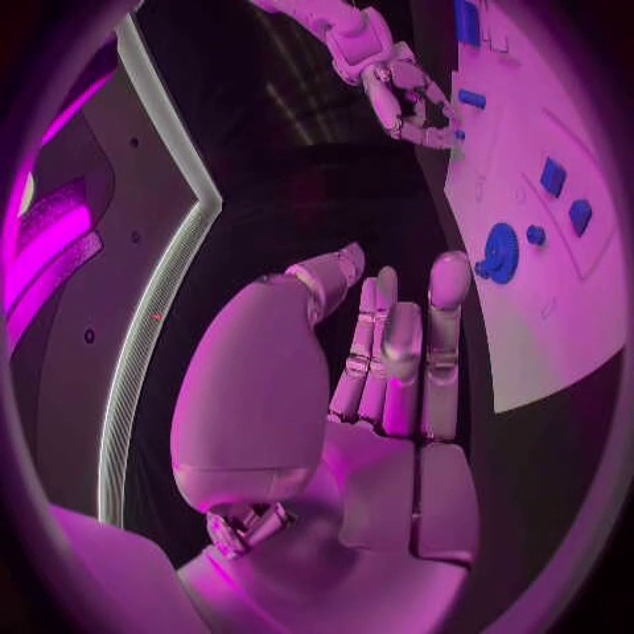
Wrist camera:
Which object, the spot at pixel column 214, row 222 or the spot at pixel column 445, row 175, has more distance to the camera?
The spot at pixel column 214, row 222
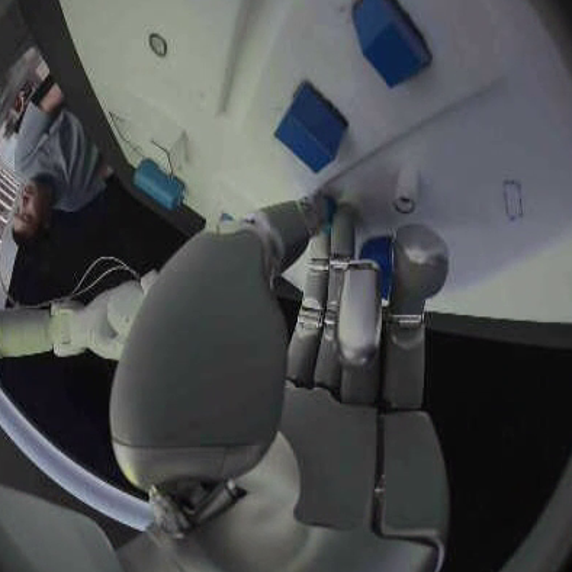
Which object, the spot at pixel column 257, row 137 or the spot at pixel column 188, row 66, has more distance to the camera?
The spot at pixel column 257, row 137
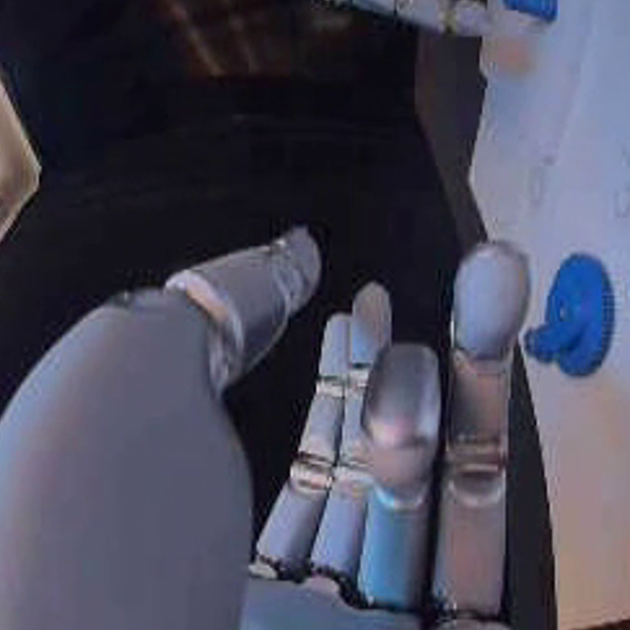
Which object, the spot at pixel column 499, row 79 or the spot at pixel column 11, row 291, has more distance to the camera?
The spot at pixel column 11, row 291
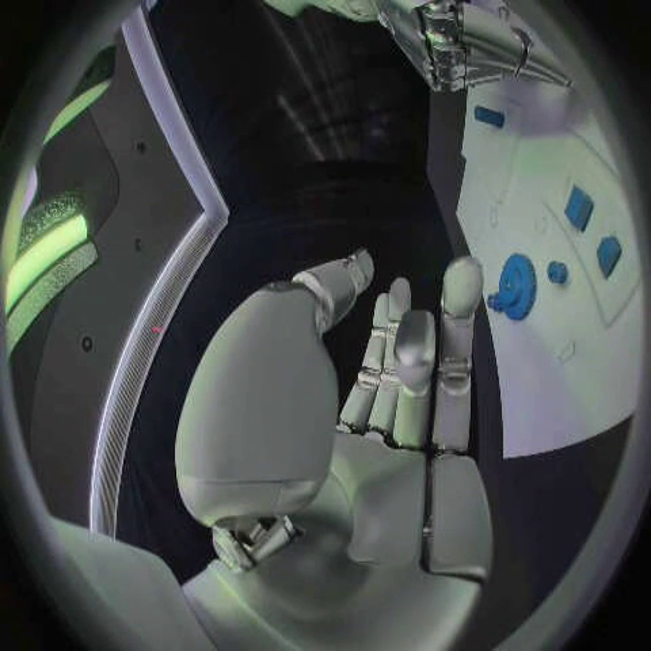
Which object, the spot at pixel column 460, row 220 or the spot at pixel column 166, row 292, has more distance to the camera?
The spot at pixel column 166, row 292
